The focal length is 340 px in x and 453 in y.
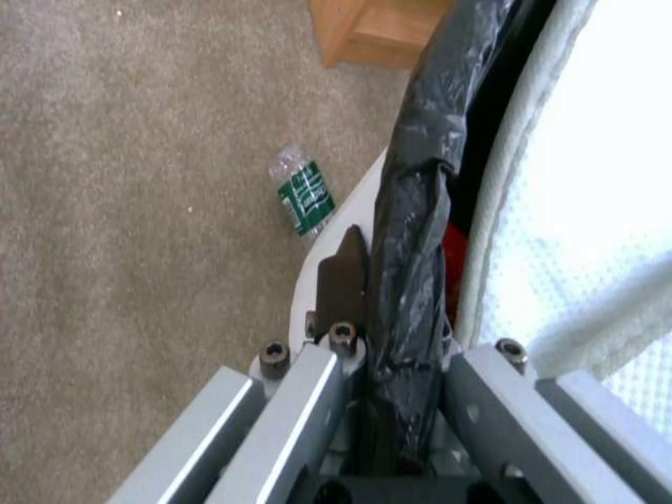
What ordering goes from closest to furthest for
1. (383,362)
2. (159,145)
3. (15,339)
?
(383,362)
(15,339)
(159,145)

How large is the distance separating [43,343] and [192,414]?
32.8 centimetres

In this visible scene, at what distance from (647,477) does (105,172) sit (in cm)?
42.6

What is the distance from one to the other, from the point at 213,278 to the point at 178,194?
8.2 cm

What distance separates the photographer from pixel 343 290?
0.350ft

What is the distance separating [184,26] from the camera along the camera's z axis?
428 millimetres

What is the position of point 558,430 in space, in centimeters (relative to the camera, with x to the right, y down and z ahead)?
(4.2, 2.6, 6.4)

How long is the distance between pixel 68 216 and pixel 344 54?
15.09 inches

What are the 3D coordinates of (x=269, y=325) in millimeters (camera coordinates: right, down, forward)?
(-76, 66, 392)

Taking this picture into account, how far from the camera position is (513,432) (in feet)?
0.223

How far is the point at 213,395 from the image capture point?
0.253 ft

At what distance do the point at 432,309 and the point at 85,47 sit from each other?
1.458ft

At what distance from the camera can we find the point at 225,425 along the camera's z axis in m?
0.072

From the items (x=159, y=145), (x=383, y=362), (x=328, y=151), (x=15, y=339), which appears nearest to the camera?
(x=383, y=362)

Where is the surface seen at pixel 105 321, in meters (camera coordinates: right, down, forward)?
(-0.220, 0.052, 0.324)

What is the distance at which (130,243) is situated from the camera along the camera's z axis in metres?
0.349

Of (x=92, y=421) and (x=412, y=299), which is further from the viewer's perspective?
(x=92, y=421)

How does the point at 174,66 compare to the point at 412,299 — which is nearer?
the point at 412,299

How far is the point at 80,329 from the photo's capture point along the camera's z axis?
0.314 meters

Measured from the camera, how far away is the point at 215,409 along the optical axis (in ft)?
0.242

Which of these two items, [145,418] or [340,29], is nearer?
[145,418]

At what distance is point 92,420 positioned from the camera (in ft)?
0.993

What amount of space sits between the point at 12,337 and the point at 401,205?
367 mm
